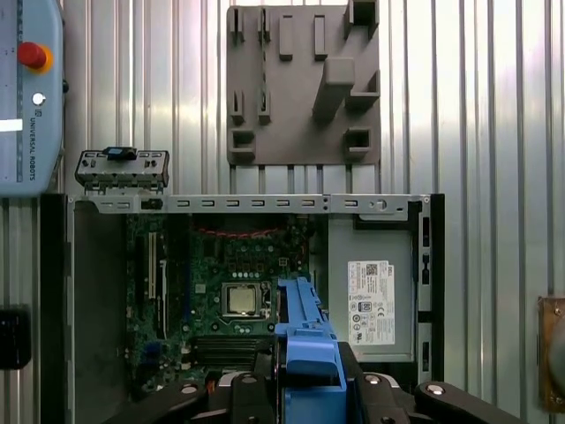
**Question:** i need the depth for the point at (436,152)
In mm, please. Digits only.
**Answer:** 479

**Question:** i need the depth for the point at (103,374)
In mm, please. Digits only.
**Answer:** 402

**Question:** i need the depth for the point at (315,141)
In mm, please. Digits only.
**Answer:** 472

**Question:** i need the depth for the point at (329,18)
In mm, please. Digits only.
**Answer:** 468

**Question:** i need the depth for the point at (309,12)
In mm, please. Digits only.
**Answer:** 468

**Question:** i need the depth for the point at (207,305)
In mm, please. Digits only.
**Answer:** 461

